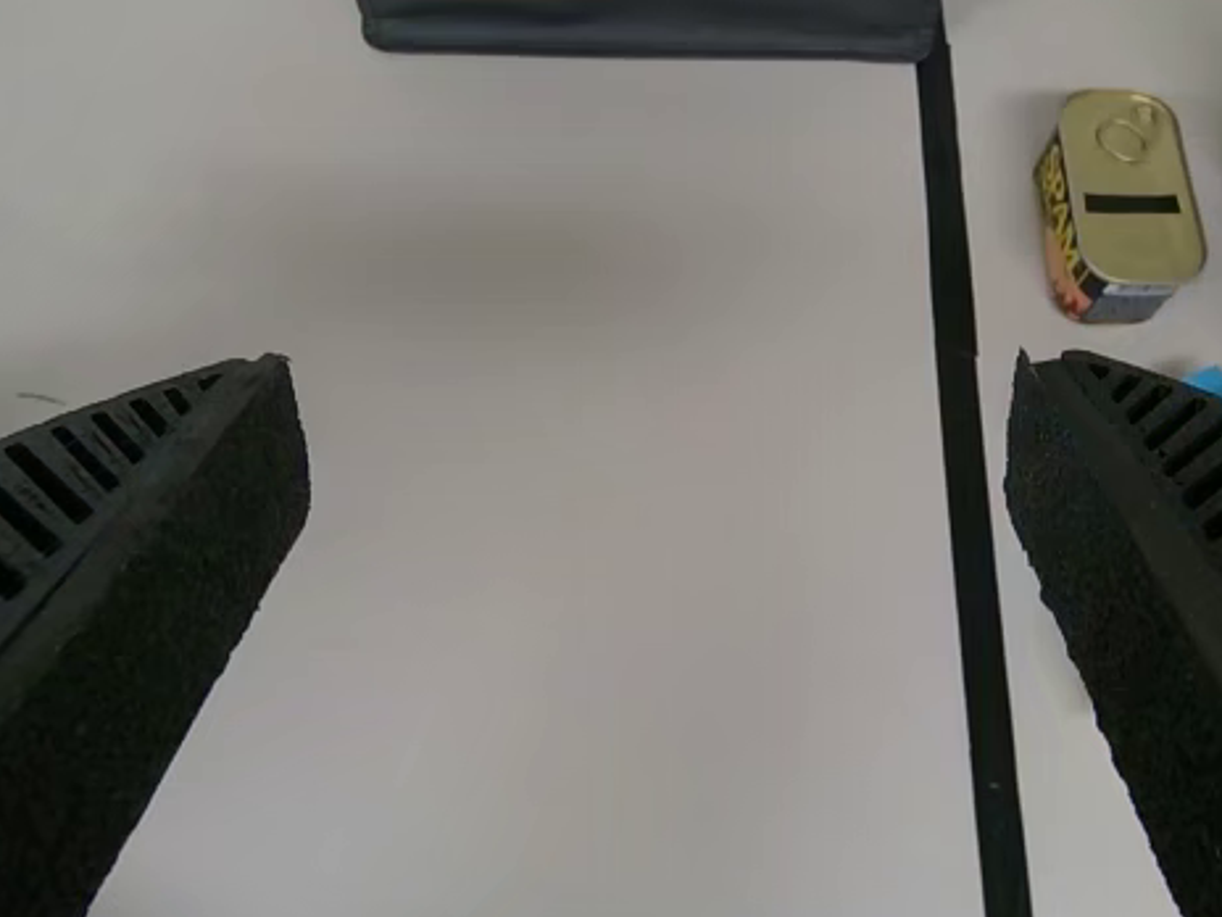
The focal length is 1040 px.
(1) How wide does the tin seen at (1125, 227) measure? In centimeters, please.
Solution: 6.3 centimeters
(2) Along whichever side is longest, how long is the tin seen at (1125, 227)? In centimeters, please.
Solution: 11.0 centimeters
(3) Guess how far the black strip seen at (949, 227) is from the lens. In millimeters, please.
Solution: 503 millimeters
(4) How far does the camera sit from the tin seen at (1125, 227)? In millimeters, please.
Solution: 451 millimeters
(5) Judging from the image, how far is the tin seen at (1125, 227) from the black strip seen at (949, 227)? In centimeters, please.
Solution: 8.5 centimeters
